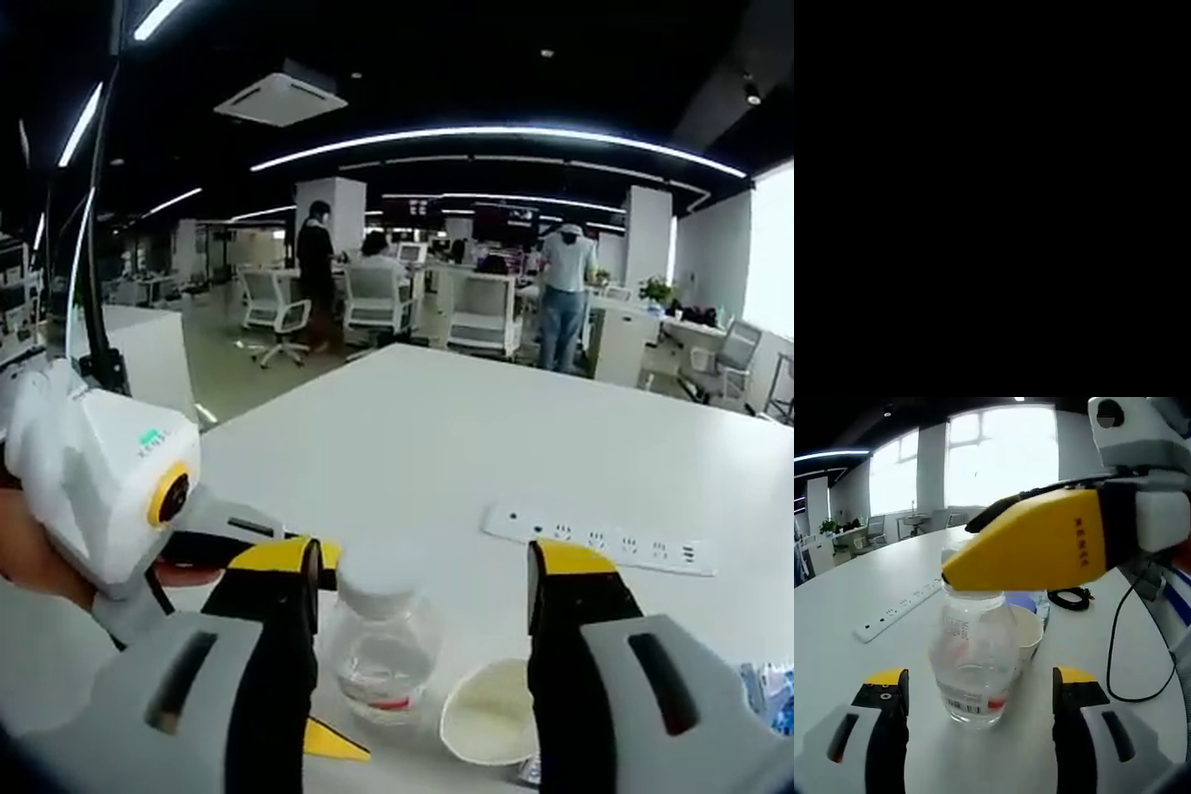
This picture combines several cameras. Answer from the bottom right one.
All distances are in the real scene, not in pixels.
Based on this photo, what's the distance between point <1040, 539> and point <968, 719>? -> roughly 0.15 m
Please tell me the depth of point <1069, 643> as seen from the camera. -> roughly 0.26 m
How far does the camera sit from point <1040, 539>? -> roughly 0.05 m
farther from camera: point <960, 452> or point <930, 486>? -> point <930, 486>
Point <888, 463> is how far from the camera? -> roughly 2.49 m
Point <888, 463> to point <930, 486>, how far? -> roughly 1.62 m
